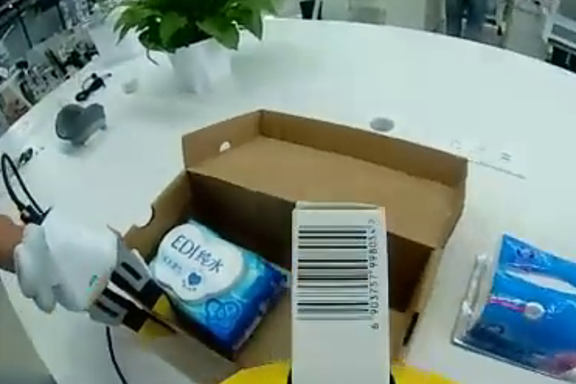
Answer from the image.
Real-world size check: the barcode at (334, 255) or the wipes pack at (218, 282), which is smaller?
The barcode.

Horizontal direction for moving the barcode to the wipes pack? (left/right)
Left.

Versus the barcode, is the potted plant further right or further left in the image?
Left.

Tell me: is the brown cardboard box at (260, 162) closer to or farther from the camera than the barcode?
Farther.

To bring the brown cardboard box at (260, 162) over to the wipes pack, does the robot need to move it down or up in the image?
Down.

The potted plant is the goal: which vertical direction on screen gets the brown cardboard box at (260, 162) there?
Up.

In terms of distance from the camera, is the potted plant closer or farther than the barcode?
Farther.

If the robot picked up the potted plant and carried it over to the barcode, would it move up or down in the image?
Down.

